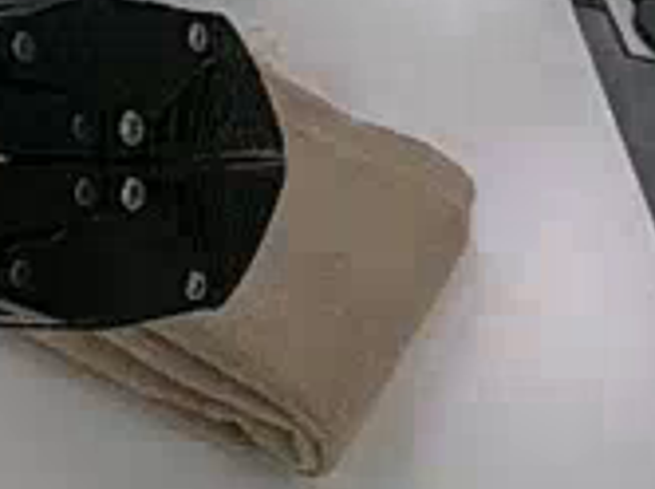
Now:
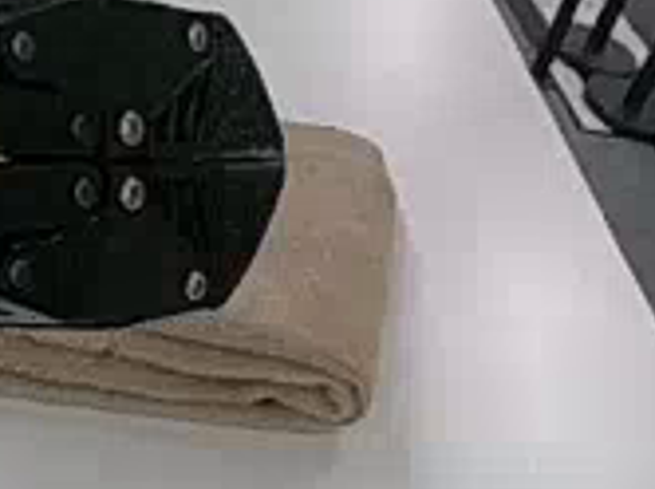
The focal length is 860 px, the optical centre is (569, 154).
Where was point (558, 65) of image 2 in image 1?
out of view
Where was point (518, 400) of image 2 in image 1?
[540, 417]
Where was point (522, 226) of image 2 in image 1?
[559, 215]
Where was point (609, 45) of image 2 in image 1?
out of view
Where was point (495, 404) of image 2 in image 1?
[515, 422]
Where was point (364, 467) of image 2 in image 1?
out of view
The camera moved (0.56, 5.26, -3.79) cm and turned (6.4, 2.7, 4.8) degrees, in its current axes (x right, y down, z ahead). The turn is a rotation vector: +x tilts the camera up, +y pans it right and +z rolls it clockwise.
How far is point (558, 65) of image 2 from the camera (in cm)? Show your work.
Match in image 1: out of view, so can't triangulate
Estimated depth ≈ 269.7 cm
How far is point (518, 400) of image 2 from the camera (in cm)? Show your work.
Match in image 1: (540, 417)
Lens distortion: small
With the camera's turn undone = (540, 417) rotated by (-6.4, -2.7, -4.8) degrees = (525, 530)
Shift in y = 530 − 400 = 130 px
Pixels from centre = 530 − 154 = 376 px
Depth = (focal length × move down − pixels from centre × move ahead) ÷ shift = (860 × 5.26 − 376 × (-3.79)) ÷ 130 = (4523.6 − (-1425.04)) ÷ 130 = 5948.64 ÷ 130 = 45.8 cm
